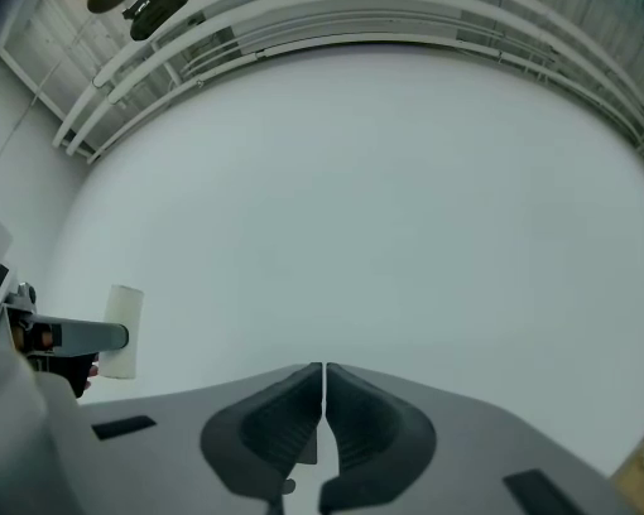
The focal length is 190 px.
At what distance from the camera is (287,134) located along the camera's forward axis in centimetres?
45.5

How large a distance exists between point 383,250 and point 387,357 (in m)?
0.160

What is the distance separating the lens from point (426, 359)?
221 millimetres

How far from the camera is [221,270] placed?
331 mm

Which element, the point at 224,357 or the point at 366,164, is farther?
the point at 366,164

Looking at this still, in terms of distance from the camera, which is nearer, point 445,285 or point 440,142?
point 445,285

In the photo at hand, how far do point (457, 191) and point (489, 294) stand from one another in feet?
0.661

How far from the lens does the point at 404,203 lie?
0.317 m

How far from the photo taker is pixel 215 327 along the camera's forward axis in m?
0.292

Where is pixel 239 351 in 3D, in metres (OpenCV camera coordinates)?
(-0.133, 0.147, 0.270)

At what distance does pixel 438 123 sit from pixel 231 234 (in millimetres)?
570

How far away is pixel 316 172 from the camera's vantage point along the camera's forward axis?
14.94 inches

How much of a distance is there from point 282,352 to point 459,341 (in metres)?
0.259

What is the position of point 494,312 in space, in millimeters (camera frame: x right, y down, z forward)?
(264, 81, 222)

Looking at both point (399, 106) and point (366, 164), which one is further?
point (399, 106)

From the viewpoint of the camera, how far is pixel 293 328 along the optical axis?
27.0 cm

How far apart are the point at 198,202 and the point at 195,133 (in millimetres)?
432

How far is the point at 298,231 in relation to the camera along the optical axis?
1.085ft

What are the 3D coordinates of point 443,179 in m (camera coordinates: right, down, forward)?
(0.238, -0.157, 0.324)

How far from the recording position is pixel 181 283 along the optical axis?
1.115 ft

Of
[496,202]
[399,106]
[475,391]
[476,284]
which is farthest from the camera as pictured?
[399,106]

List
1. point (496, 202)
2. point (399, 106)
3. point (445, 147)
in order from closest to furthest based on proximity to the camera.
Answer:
point (496, 202) → point (445, 147) → point (399, 106)

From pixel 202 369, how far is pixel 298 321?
19.6cm
